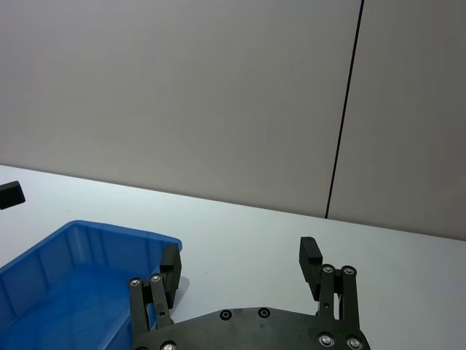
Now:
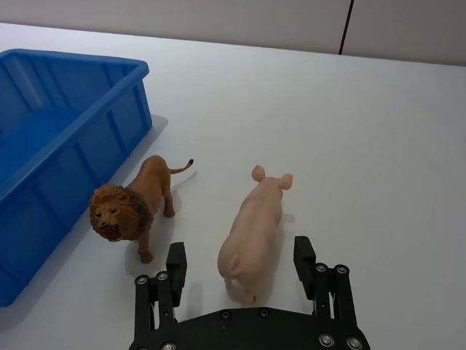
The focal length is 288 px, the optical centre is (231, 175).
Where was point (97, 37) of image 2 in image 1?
[128, 191]
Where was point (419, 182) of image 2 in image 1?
out of view
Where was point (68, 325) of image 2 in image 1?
out of view
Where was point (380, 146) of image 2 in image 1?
[366, 314]
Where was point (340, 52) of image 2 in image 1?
[326, 216]
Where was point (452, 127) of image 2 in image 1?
[422, 297]
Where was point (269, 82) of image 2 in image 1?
[271, 244]
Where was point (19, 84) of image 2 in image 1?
[72, 246]
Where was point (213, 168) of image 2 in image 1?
hidden
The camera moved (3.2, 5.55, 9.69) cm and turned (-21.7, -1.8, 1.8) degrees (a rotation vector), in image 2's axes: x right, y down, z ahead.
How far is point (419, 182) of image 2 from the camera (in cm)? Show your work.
In image 1: out of view, so can't triangulate
Depth by eye ≈ 25.8 cm
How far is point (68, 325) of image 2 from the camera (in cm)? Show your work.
In image 1: out of view, so can't triangulate
Depth by eye ≈ 18.1 cm
